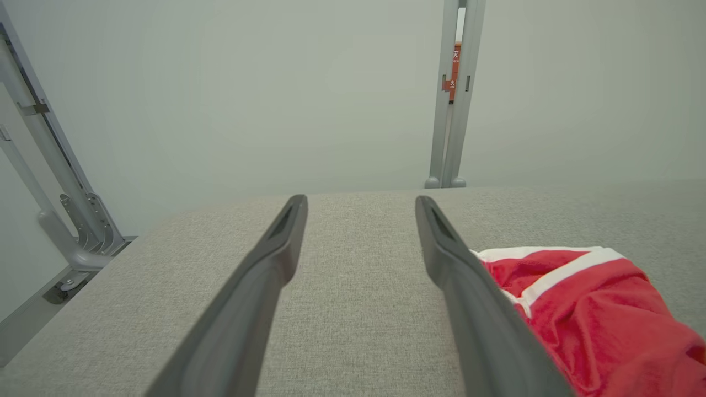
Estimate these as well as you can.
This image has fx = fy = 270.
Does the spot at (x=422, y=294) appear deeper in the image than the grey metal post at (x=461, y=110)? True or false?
false

